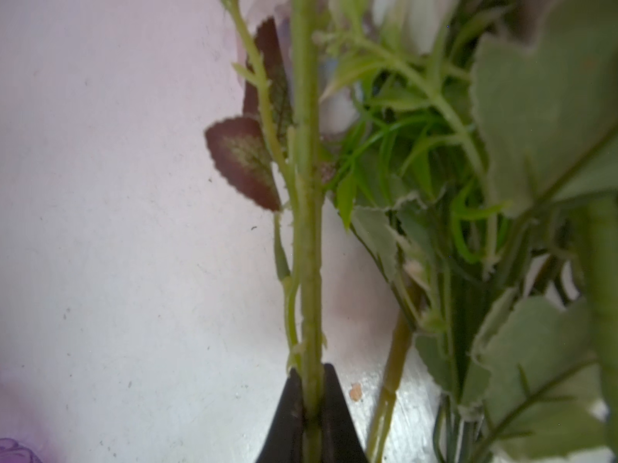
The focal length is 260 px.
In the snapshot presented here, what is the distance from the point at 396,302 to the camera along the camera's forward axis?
110 millimetres

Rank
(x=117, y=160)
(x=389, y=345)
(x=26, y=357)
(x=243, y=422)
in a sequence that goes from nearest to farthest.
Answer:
(x=389, y=345) → (x=243, y=422) → (x=117, y=160) → (x=26, y=357)

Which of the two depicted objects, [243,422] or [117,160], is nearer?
[243,422]

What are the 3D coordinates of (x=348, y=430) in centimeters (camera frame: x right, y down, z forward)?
(1.0, 4.6, 6.4)

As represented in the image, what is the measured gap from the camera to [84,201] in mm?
162

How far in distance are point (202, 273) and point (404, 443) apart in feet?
0.392

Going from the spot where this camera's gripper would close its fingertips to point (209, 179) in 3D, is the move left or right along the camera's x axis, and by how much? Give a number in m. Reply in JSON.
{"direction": "left", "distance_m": 0.053}

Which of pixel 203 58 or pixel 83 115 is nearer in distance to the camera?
pixel 203 58

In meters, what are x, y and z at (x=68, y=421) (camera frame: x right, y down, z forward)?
(-0.154, 0.114, 0.168)

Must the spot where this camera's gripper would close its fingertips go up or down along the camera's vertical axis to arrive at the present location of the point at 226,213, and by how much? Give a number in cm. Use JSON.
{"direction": "up", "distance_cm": 5.9}

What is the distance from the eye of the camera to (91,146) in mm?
160

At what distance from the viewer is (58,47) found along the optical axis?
168mm

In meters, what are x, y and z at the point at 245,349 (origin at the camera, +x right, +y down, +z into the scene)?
(-0.032, 0.056, 0.132)

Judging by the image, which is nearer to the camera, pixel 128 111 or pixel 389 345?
pixel 389 345

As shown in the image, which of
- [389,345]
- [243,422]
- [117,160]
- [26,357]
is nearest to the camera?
[389,345]

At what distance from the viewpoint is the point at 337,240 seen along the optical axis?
4.65 inches

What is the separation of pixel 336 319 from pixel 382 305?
0.85 inches

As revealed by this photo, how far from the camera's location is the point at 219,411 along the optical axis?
0.446 feet

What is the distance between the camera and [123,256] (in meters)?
0.153

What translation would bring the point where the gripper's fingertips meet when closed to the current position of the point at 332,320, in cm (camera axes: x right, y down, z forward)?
(1.0, -1.2, 2.4)

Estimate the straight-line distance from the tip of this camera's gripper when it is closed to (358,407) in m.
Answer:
0.038

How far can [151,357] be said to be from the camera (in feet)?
0.486

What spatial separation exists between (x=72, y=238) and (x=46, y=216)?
0.090 feet

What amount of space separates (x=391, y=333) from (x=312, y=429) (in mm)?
52

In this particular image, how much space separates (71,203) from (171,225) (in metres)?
0.078

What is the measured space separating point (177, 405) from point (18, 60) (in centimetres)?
24.0

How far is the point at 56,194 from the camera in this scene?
0.169 metres
